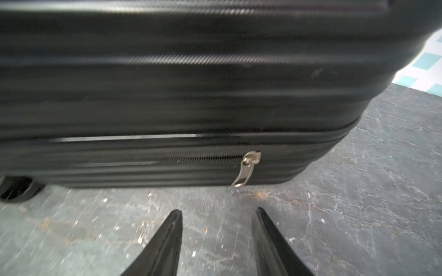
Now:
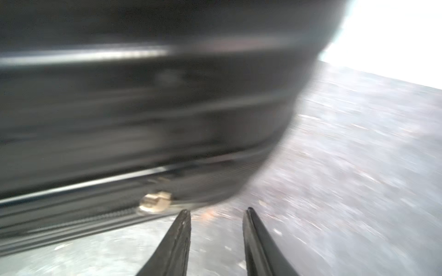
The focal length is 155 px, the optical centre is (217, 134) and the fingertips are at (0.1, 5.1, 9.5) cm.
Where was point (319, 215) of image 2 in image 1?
[363, 214]
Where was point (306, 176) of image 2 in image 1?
[352, 179]
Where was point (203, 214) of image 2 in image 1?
[256, 193]
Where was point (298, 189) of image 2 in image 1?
[342, 189]
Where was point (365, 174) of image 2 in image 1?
[414, 187]
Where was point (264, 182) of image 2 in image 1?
[311, 178]
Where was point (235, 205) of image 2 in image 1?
[284, 192]
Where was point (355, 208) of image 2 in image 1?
[401, 216]
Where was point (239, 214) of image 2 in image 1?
[288, 199]
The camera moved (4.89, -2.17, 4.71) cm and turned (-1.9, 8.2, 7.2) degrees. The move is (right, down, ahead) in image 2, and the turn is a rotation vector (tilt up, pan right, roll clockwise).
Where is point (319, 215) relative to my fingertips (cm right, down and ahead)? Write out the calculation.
In image 1: (363, 214)
Lens distortion: small
Corrected for the turn = (363, 214) rotated by (1.9, -8.2, -7.2) degrees = (331, 184)
Disparity in y = 184 - 215 = -31 px
Pixels from centre = 184 - 134 = 50 px
Depth = (focal length · move down - pixels from centre · move ahead) / disparity = (155 · (-2.17) - 50 · 4.71) / (-31) = (-336.35 - 235.5) / (-31) = -571.85 / (-31) = 18.4 cm
Right of the camera ≈ 12.1 cm
Down from the camera ≈ 9.1 cm
Offset = (right, down, depth) - fingertips = (12.1, 9.1, 18.4) - (0.1, 5.1, 9.5) = (12.0, 4.0, 8.9) cm
If I closed now, would that point be between the fingertips? no
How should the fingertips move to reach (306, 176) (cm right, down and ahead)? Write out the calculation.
In image 1: (352, 179)
Lens distortion: small
Corrected for the turn = (352, 179) rotated by (1.9, -8.2, -7.2) degrees = (320, 155)
Disparity in y = 155 - 176 = -21 px
Pixels from centre = 155 - 134 = 21 px
Depth = (focal length · move down - pixels from centre · move ahead) / disparity = (155 · (-2.17) - 21 · 4.71) / (-21) = (-336.35 - 98.91) / (-21) = -435.26 / (-21) = 20.7 cm
Right of the camera ≈ 12.0 cm
Down from the camera ≈ 5.3 cm
Offset = (right, down, depth) - fingertips = (12.0, 5.3, 20.7) - (0.1, 5.1, 9.5) = (11.9, 0.2, 11.2) cm
If I closed now, would that point be between the fingertips? no
